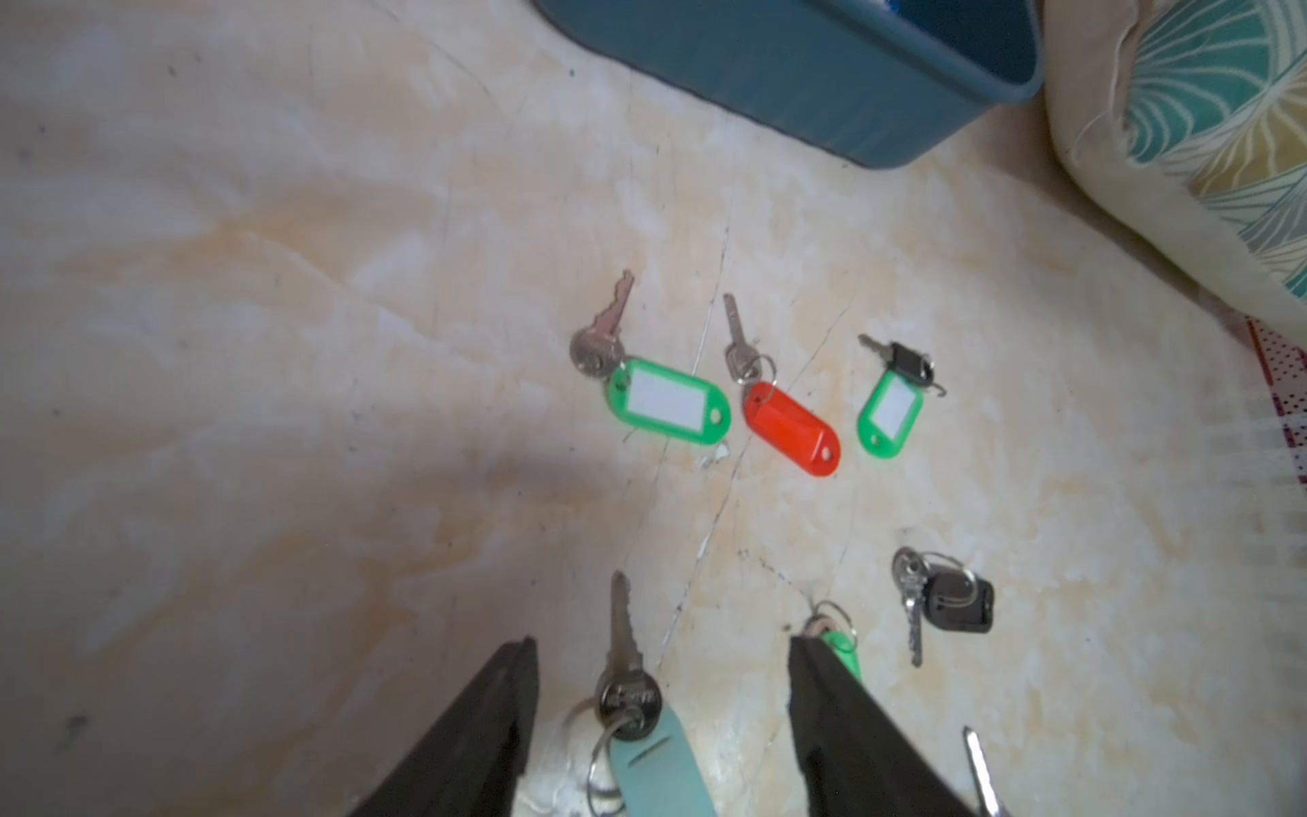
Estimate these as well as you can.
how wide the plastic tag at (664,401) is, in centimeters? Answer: Approx. 2.2 cm.
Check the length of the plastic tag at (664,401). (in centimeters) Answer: Approx. 4.8 cm.
